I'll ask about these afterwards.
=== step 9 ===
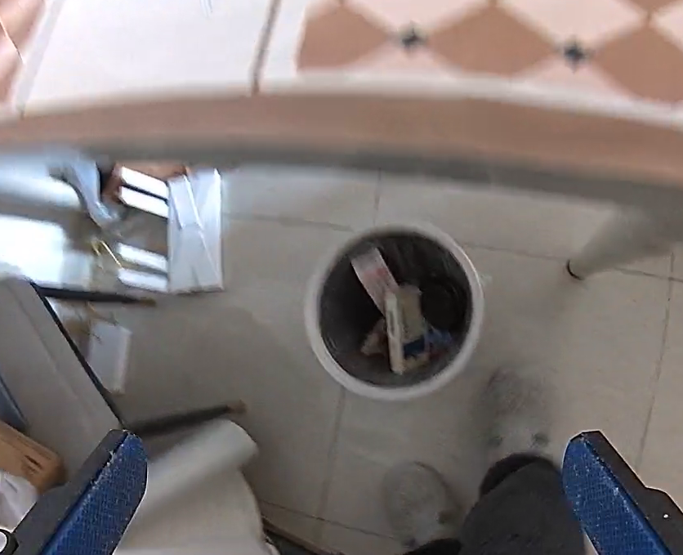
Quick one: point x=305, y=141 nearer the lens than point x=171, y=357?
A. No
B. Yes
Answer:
B.
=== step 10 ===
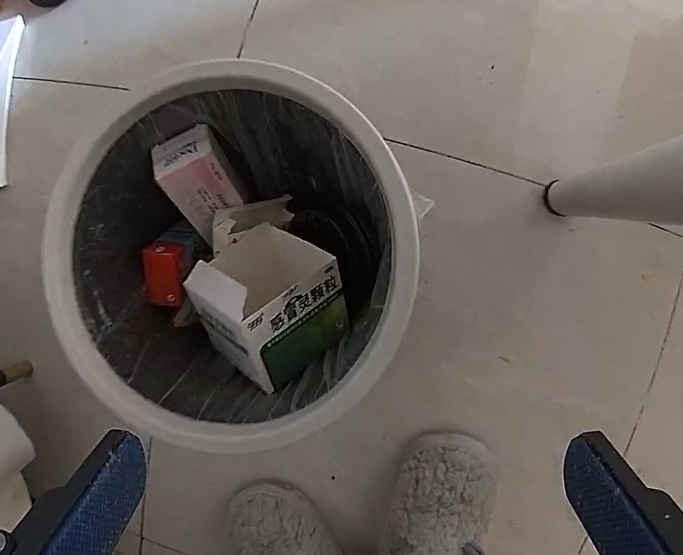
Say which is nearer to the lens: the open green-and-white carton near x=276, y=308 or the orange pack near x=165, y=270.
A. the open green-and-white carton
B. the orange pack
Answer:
A.
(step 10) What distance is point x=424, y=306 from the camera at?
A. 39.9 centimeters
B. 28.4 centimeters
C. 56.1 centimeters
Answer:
C.
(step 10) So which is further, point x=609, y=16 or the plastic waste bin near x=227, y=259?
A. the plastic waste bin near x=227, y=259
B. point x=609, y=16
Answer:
B.
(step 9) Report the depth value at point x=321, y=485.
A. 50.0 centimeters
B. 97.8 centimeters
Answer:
B.
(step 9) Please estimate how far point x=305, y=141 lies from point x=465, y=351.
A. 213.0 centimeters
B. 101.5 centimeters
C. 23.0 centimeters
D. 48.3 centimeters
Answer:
D.
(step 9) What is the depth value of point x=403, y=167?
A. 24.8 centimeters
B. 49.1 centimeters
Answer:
A.
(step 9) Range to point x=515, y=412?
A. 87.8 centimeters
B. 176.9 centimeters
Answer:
A.
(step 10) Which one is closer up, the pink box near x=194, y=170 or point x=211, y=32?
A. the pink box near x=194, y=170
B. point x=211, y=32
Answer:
A.
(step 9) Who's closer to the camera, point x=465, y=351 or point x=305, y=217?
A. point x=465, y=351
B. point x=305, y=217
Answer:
A.
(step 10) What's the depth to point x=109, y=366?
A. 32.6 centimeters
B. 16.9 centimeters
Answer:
A.
